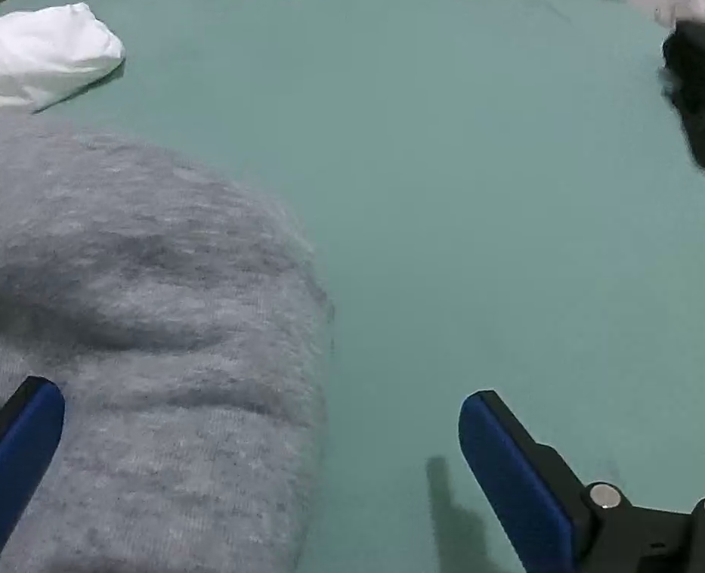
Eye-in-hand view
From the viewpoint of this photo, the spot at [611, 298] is 215 millimeters away.
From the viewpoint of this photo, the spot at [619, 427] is 167 millimeters away.
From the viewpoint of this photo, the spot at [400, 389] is 175 millimeters away.
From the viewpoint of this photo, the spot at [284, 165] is 266 millimeters away.
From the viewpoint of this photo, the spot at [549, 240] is 240 millimeters away.
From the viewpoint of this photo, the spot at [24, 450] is 78 millimeters away.
